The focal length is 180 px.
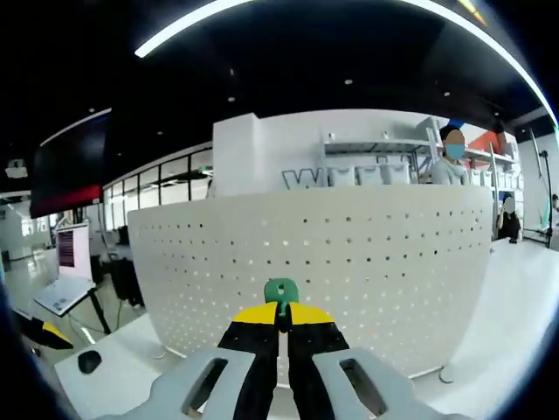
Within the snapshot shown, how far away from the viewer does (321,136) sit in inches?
78.46

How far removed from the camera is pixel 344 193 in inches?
8.28

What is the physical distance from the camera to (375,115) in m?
2.343

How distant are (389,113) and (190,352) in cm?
339.1

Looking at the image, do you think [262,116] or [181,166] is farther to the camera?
[181,166]

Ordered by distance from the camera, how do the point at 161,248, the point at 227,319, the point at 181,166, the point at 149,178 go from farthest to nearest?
the point at 149,178, the point at 181,166, the point at 161,248, the point at 227,319

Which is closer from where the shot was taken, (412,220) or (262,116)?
(412,220)

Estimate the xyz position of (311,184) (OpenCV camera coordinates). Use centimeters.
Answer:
(41.9, -47.6, 266.8)

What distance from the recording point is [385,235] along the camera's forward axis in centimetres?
20.2

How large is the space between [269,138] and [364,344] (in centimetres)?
293.2

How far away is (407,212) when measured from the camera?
193 millimetres

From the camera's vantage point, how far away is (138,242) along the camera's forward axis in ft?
1.010

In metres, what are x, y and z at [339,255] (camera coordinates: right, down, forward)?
(0.069, 0.047, 0.217)

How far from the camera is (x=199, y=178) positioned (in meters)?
3.620

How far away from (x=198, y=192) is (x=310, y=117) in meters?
2.668

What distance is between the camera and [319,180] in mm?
2636

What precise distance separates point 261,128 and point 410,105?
254.2 cm
